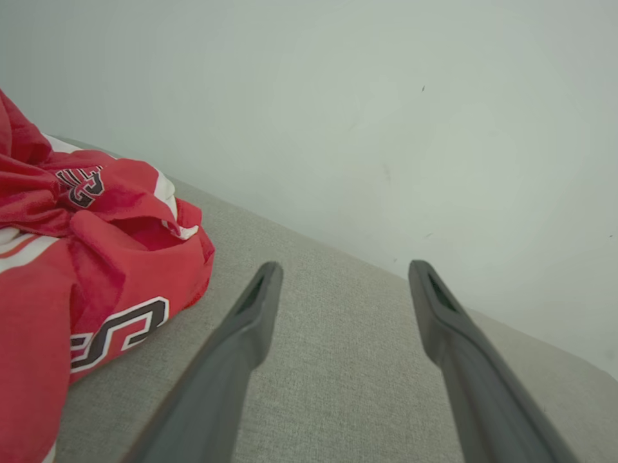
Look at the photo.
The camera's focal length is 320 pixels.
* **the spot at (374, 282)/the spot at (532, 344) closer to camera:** spot at (374, 282)
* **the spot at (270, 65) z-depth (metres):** 0.570
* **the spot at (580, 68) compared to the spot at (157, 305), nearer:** spot at (157, 305)
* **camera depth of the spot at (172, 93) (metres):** 0.608
